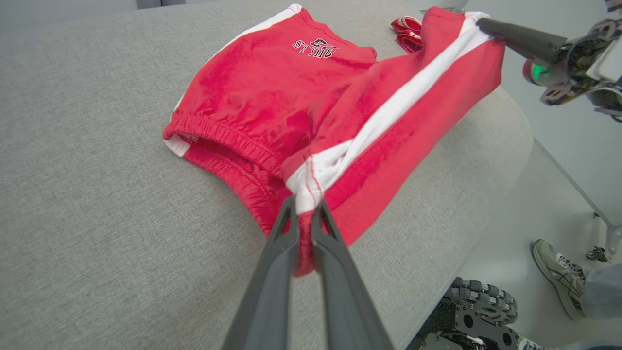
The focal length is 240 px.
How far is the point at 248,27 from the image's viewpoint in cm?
31.7

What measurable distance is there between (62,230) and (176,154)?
93 millimetres

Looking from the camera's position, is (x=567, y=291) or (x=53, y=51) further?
(x=567, y=291)

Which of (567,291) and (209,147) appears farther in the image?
(567,291)

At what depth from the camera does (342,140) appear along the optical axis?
0.398ft

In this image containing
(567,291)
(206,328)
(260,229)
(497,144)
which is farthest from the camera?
(567,291)

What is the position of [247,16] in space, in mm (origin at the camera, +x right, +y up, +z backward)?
(-89, 241, -333)

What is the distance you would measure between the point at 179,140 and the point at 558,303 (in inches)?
38.18

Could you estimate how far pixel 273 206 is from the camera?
0.604 feet

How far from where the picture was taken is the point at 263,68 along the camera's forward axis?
25.4 centimetres

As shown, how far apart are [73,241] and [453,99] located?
303 mm

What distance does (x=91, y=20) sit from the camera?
0.259 meters

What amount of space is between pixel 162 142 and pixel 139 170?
0.103 feet

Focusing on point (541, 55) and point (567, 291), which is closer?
point (541, 55)

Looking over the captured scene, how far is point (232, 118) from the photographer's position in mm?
204

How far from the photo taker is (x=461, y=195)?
0.303 meters

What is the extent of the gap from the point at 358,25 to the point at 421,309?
1.438 feet

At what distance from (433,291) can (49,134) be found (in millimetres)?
369

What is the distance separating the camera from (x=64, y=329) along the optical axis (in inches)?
5.39

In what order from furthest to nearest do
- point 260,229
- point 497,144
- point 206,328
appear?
point 497,144, point 260,229, point 206,328

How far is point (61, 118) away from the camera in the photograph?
0.191 meters

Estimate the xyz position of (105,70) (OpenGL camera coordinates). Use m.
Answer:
(-0.202, 0.113, -0.226)

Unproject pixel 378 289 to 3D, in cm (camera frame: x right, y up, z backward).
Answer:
(6.3, -9.6, -21.8)
